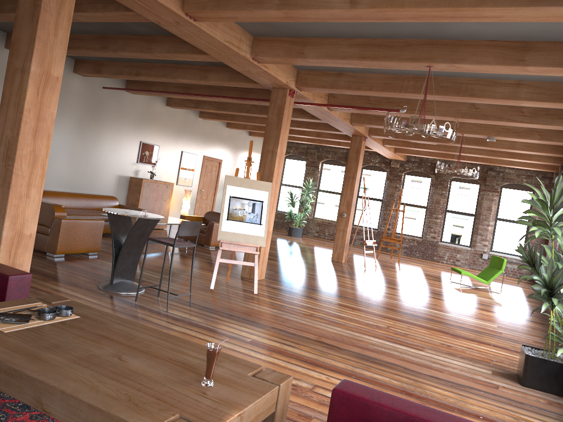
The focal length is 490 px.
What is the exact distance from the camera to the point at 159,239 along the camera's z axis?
214 inches

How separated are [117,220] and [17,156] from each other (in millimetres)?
2223

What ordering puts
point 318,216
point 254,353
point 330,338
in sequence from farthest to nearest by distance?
point 318,216, point 330,338, point 254,353

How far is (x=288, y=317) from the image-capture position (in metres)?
5.79

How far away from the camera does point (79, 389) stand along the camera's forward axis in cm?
196

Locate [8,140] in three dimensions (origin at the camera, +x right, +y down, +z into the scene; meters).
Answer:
(-2.11, -0.37, 3.77)

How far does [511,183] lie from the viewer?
14614 mm

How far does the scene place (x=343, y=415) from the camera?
2252 millimetres

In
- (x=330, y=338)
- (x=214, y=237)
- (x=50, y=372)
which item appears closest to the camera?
(x=50, y=372)

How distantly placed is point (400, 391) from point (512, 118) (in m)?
5.27

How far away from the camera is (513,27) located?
469 cm

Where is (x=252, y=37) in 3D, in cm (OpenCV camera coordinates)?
(-38, -196, 630)

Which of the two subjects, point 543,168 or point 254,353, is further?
point 543,168

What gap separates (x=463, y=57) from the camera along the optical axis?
5.21m

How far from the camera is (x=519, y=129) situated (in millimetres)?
8922

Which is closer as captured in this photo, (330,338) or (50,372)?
(50,372)

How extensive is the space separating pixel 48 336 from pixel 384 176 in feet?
48.6

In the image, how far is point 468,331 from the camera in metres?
6.65

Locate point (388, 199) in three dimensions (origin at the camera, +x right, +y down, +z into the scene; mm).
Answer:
(3548, 373, 16158)

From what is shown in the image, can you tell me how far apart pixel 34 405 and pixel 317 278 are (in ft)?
23.5

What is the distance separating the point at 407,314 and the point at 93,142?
7.38 meters

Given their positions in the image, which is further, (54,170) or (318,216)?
(318,216)

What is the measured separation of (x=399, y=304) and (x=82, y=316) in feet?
19.1
